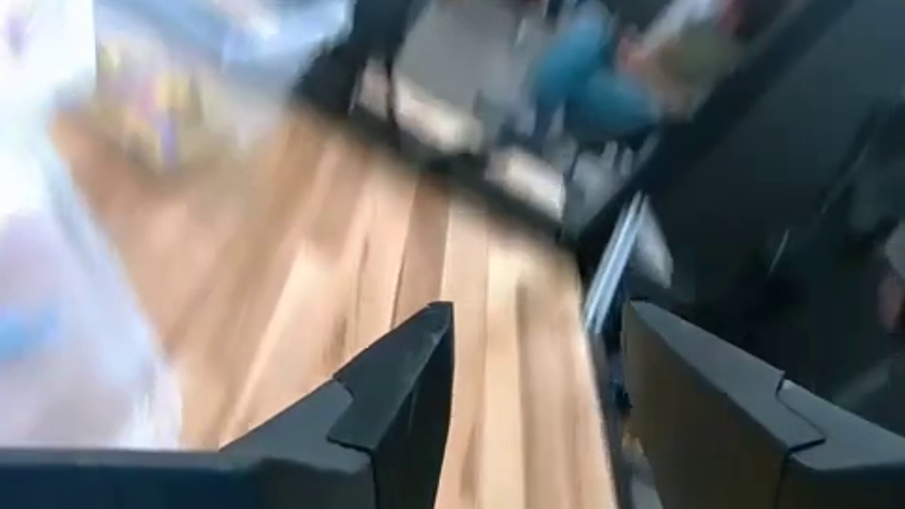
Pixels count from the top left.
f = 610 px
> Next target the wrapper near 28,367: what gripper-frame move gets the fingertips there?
25.3 centimetres left, 12.1 centimetres down, 17.2 centimetres forward
